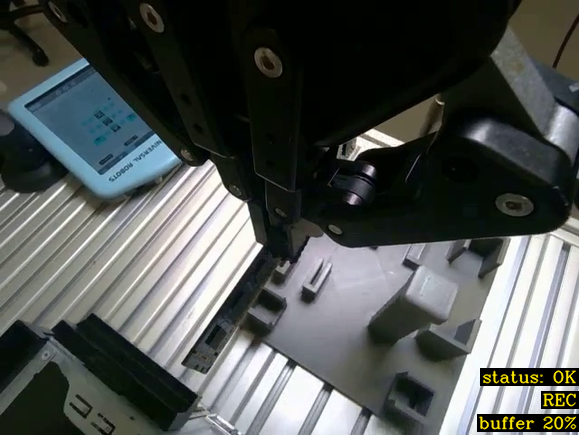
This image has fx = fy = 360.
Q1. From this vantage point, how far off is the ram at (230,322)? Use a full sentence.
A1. Along the camera's viewing axis, the ram at (230,322) is 0.151 m out.

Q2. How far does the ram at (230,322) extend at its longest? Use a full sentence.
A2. Tip to tip, the ram at (230,322) measures about 0.056 m.

